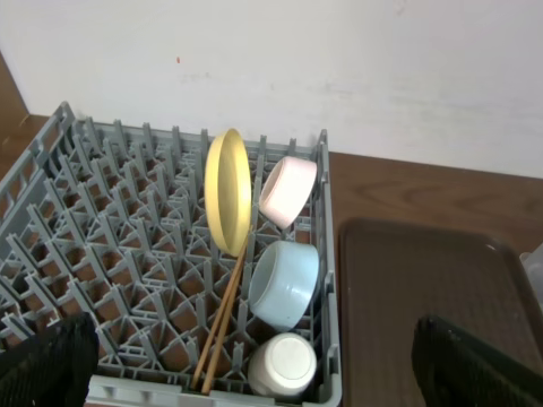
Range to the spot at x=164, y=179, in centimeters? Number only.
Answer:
61.9
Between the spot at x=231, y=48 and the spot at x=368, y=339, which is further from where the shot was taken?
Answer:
spot at x=231, y=48
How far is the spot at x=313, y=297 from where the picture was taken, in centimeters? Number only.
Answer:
49.1
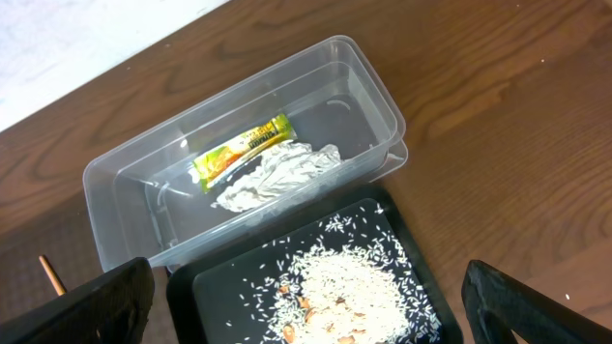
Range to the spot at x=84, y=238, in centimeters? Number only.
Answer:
42.3
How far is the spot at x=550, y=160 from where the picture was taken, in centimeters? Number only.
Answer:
34.9
